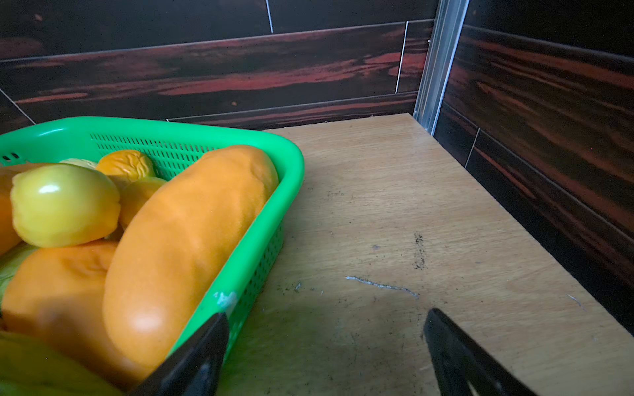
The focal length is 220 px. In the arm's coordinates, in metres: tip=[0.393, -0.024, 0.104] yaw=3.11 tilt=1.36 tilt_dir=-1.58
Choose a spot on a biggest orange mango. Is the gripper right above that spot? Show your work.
Biggest orange mango: pixel (185, 247)
Going straight down, the gripper lands at: (329, 386)
Offset right in the image ~ -0.079 m
Offset up in the image ~ 0.039 m
Image right, in the arm's axes = (cos(yaw), sin(yaw)) = (cos(3.11), sin(3.11)) = (-1.000, 0.032)
Image up, in the arm's axes = (-sin(yaw), cos(yaw)) = (-0.032, -1.000)
Move = offset right * image right + offset up * image up = -0.079 * (-1.000, 0.032) + 0.039 * (-0.032, -1.000) = (0.078, -0.042) m
Goal = tip + move = (0.393, -0.024) + (0.078, -0.042) = (0.471, -0.066) m
Length of the move = sqrt(0.078**2 + (-0.042)**2) = 0.089 m
Lined up (within 0.02 m)? 0.089 >= 0.02, so no
